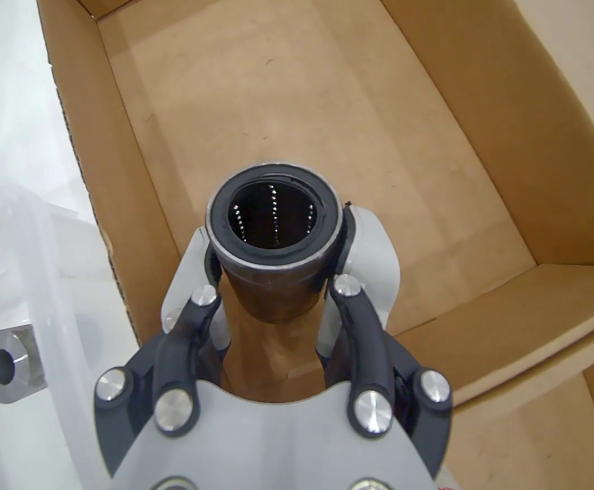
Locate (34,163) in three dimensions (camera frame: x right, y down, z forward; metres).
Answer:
(-0.200, -0.061, 0.180)

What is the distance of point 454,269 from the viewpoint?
6.42 inches

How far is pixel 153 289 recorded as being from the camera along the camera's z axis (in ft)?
0.418

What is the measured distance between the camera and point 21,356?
0.120 m

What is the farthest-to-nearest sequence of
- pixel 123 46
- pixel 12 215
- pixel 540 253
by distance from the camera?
pixel 123 46
pixel 540 253
pixel 12 215

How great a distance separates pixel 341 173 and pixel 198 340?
5.11 inches

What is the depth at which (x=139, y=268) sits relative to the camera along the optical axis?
123 millimetres

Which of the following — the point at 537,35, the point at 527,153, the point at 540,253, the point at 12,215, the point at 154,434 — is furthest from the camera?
the point at 540,253

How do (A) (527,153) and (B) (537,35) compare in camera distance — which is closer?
(B) (537,35)

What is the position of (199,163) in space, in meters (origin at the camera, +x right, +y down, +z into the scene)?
(-0.067, -0.054, 0.171)

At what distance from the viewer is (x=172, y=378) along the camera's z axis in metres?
0.064

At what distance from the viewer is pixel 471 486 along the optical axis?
15.5 cm

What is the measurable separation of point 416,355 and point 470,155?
12.7cm

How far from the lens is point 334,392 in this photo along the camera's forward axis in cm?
6.4

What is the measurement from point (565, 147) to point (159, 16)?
10.64 inches

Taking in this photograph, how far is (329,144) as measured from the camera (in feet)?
0.555

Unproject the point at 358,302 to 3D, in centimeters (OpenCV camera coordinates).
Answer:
(1.9, 1.8, 8.6)

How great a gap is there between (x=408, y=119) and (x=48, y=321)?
0.665 feet

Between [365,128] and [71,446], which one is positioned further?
[365,128]

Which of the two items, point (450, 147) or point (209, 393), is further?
point (450, 147)

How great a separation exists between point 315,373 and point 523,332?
0.344ft

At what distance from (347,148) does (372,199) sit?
0.036 meters

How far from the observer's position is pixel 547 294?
5.07 inches
